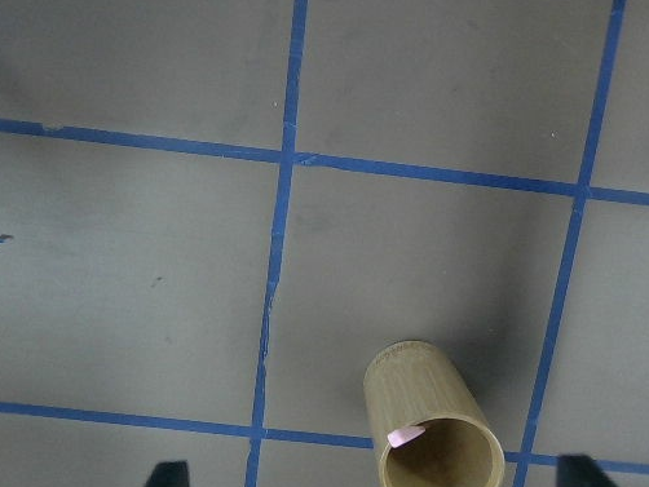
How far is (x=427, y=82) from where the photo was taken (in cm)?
46.1

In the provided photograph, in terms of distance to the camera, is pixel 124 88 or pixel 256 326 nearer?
pixel 124 88

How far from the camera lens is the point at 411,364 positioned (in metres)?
0.46

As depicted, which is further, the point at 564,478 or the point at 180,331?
the point at 180,331

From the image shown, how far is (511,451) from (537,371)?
0.08m

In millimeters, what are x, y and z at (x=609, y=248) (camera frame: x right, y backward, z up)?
(232, -489, -4)

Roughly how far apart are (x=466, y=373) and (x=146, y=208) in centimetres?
29.8

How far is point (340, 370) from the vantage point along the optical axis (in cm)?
50.8

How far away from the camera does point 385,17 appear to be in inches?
17.78

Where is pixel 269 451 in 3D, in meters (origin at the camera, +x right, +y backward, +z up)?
(-0.048, -0.523, -0.182)

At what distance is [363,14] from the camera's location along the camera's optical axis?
1.480 feet

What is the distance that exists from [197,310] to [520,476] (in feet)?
1.04

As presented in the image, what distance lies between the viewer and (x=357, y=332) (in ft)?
1.65

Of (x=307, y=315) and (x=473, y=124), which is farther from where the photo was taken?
(x=307, y=315)

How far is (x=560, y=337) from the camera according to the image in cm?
50.4

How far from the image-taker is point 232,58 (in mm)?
457

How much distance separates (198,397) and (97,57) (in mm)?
285

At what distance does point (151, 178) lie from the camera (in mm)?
474

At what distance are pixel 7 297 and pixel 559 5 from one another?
1.610 ft

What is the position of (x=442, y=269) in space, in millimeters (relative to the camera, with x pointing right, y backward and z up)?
(97, -491, -21)

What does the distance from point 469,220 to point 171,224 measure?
23.9cm
